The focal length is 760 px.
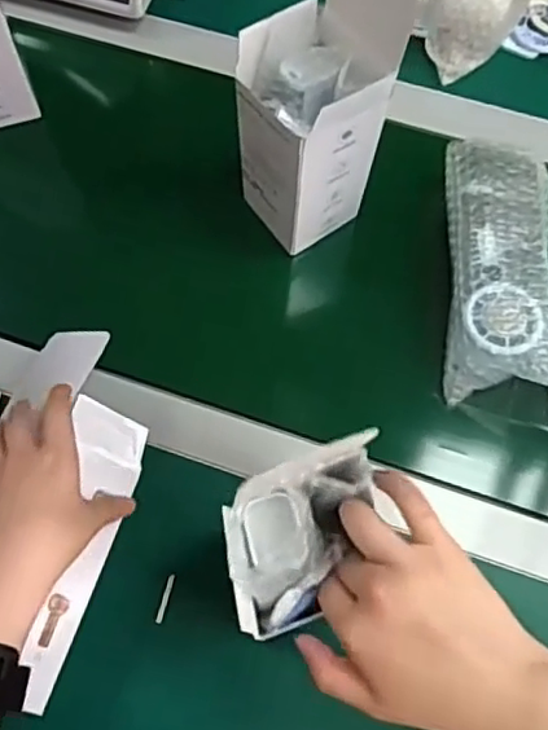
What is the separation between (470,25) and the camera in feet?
2.133

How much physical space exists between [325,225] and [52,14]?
1.048 ft

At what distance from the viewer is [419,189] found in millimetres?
717

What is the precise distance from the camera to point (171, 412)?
564 mm

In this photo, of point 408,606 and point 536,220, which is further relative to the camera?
point 536,220

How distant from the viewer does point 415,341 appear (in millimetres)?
772

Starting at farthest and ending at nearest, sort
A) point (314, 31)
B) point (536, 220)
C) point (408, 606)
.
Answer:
1. point (536, 220)
2. point (314, 31)
3. point (408, 606)

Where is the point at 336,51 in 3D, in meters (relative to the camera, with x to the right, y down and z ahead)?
(0.041, -0.209, 0.497)

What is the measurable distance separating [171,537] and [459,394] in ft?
0.800

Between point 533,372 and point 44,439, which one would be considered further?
point 533,372

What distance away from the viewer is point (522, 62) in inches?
27.72

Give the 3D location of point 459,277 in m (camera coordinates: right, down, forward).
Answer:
(0.140, -0.068, 0.585)

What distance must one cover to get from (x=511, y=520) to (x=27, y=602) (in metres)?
0.392

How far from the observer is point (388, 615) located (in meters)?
0.358

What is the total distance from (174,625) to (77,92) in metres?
0.586

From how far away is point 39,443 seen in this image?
0.457 m

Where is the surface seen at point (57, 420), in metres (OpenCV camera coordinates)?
(-0.135, 0.033, 0.470)

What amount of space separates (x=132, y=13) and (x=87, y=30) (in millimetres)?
45

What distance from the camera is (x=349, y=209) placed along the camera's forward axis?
25.08 inches

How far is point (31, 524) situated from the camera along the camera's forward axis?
1.352 ft

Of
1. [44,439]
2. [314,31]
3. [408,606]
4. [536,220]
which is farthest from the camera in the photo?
[536,220]

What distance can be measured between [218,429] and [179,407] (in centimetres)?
3.4

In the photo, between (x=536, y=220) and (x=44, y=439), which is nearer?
(x=44, y=439)
